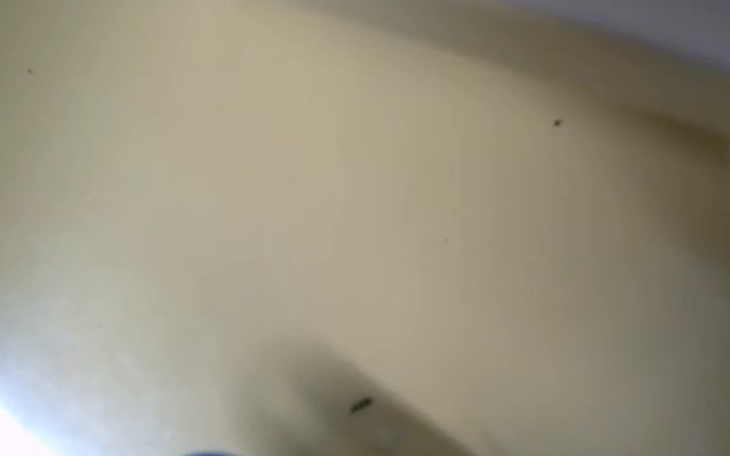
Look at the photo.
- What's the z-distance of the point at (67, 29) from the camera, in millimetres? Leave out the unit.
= 116
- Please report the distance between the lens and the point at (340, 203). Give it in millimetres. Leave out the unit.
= 115
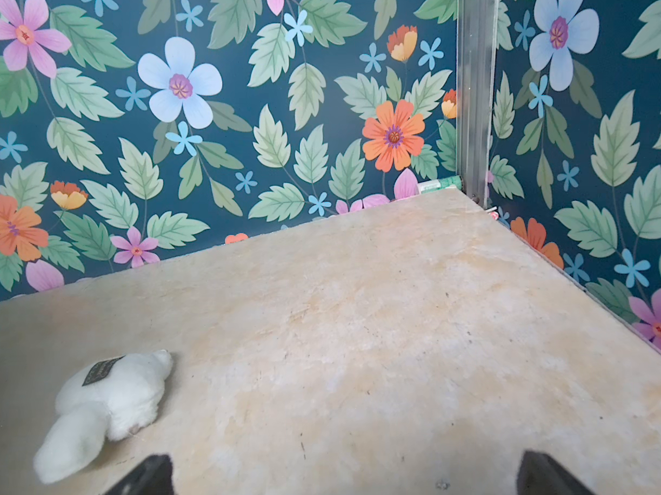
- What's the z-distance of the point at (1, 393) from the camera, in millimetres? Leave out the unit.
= 324
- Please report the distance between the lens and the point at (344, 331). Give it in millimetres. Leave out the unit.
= 313
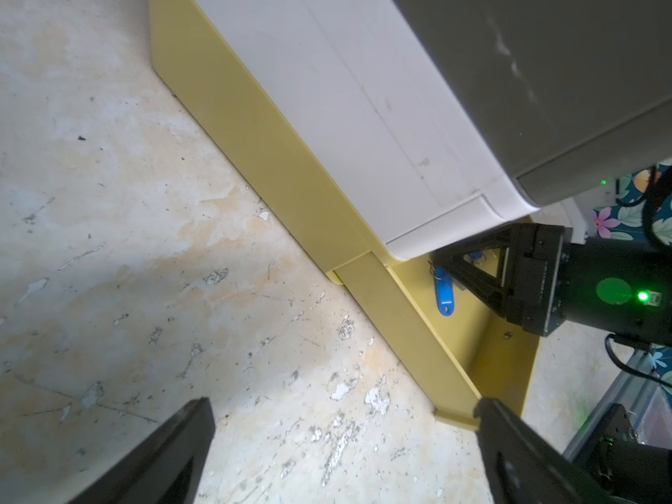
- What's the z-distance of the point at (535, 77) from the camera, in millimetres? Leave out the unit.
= 71
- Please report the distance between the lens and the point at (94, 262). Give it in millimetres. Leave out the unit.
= 155
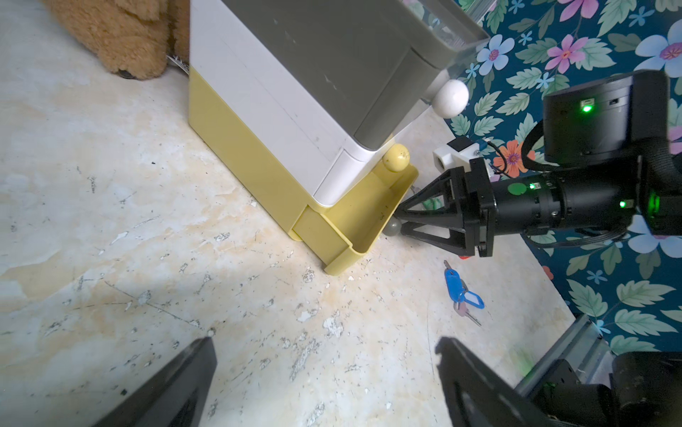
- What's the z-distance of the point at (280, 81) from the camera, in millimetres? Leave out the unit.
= 179
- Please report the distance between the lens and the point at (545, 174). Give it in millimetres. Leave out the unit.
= 229
